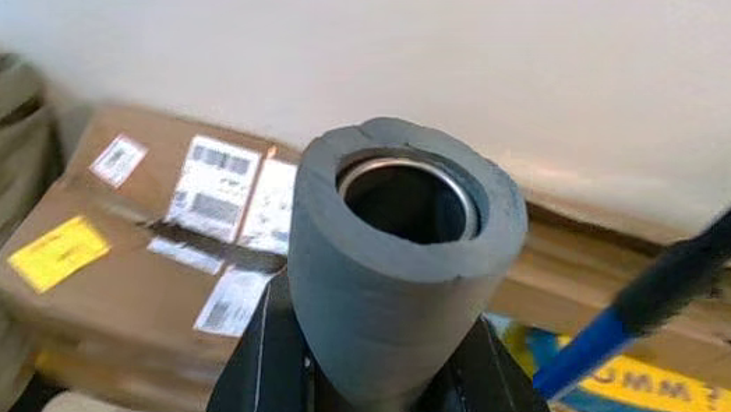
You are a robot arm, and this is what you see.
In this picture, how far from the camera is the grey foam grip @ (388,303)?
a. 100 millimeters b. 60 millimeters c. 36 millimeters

b. 60 millimeters

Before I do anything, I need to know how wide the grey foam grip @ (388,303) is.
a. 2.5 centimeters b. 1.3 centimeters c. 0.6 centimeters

a. 2.5 centimeters

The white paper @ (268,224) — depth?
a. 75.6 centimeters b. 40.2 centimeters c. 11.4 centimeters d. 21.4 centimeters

a. 75.6 centimeters

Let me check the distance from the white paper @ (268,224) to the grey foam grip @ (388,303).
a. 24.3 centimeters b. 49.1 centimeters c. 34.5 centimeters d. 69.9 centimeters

d. 69.9 centimeters

